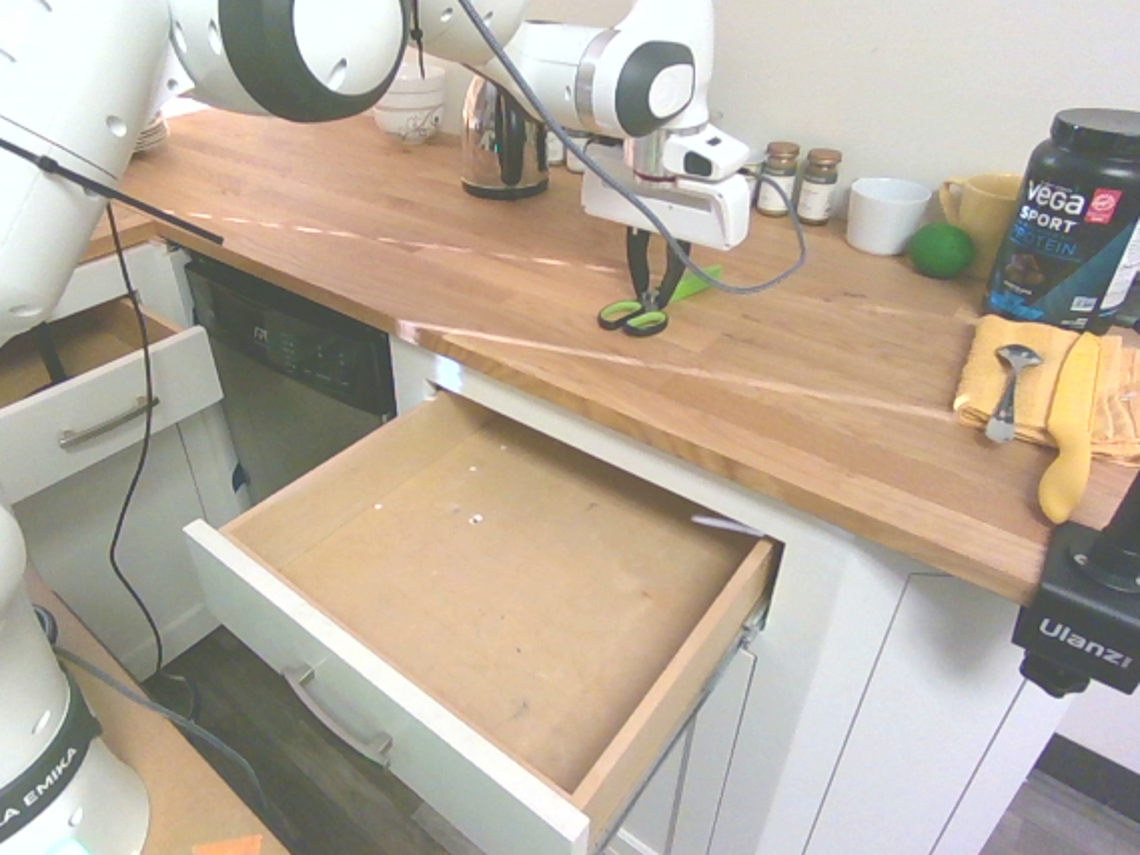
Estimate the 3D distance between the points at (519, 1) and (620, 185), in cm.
36.2
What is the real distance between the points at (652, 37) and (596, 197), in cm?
23.2
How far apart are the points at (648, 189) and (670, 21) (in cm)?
18.6
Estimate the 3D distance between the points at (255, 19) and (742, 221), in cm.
57.2
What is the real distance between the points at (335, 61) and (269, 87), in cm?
3.7
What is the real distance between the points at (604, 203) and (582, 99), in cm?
19.9
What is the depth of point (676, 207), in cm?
84.0
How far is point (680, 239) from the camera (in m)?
0.86
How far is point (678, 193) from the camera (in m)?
0.83
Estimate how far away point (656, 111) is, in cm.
71.0
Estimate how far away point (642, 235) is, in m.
0.90
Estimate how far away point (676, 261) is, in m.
0.88
